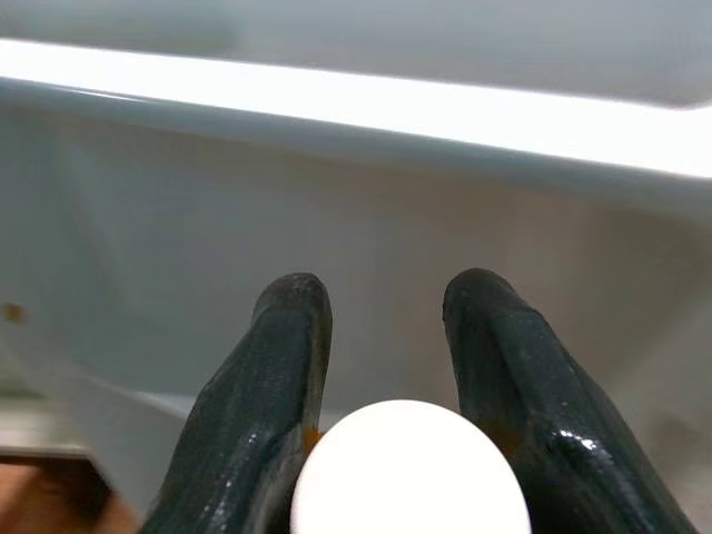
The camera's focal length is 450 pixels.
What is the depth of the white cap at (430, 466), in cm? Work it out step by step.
Real size ≈ 2.7 cm
Opposite edges: (304, 466), (510, 466)
Size in the image = 510 − 304 = 206 px
Distance = focal length × real size / size in the image = 450 × 2.7 / 206 = 5.9 cm
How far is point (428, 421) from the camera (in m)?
0.062
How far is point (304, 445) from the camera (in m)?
0.061
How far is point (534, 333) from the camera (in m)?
0.068
